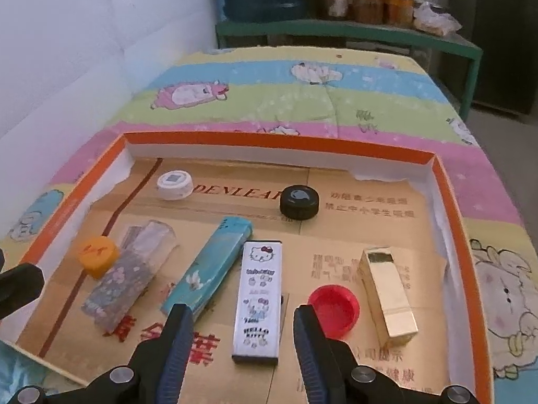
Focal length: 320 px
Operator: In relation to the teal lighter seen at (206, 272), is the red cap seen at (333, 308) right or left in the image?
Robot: right
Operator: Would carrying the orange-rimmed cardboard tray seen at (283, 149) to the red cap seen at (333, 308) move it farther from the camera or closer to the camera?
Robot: closer
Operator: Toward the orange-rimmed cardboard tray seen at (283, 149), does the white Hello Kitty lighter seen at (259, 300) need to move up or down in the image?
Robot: up
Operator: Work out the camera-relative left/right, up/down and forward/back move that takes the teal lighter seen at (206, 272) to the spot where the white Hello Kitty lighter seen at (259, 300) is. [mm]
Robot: 31 millimetres right, 14 millimetres down, 16 millimetres back
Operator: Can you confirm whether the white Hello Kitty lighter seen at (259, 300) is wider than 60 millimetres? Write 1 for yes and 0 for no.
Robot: 0
